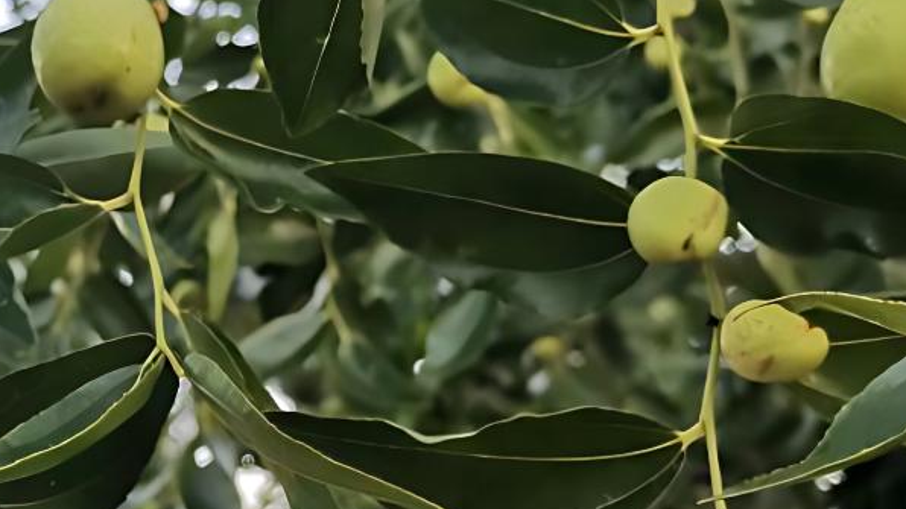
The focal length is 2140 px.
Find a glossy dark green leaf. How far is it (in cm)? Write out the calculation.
Pixel: (488, 210)
Edge pixels: (309, 173), (625, 228)
Size in pixels = √((625 − 309)² + (228 − 173)²) = 321 px
Actual size ≈ 5.4 cm
Depth = focal length × actual size / size in pixels = 2140 × 5.4 / 321 = 36.0 cm
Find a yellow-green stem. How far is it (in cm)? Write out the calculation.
Pixel: (152, 251)
Edge pixels: (140, 117), (180, 376)
Size in pixels = √((180 − 140)² + (376 − 117)²) = 262 px
Actual size ≈ 4.1 cm
Depth = focal length × actual size / size in pixels = 2140 × 4.1 / 262 = 33.5 cm
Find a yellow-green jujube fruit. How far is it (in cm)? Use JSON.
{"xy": [98, 50], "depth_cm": 33.7}
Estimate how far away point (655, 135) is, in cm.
51.7
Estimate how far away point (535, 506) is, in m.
0.340
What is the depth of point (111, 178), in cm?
40.7
